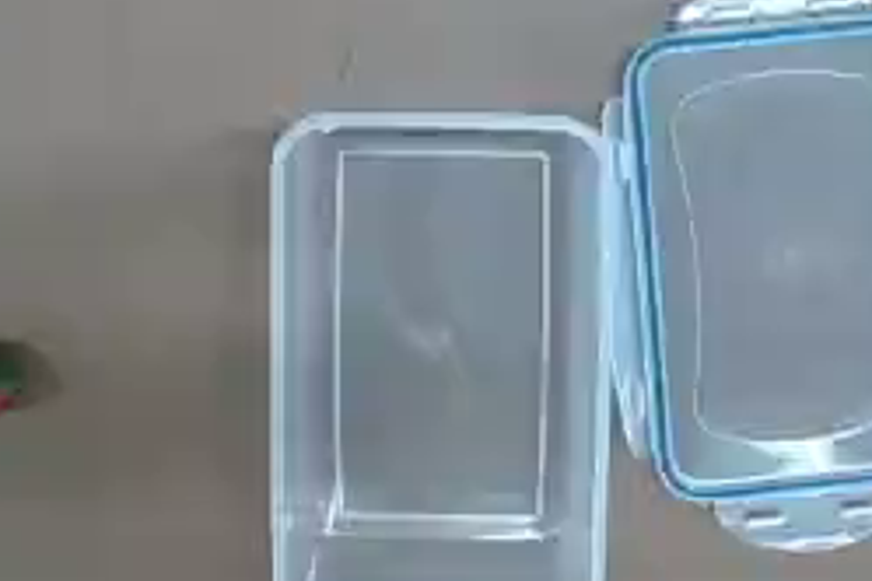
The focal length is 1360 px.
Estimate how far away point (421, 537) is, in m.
0.589
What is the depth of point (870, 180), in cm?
57.4
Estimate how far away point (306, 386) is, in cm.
58.4
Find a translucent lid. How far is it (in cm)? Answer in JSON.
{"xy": [786, 138], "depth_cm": 57.4}
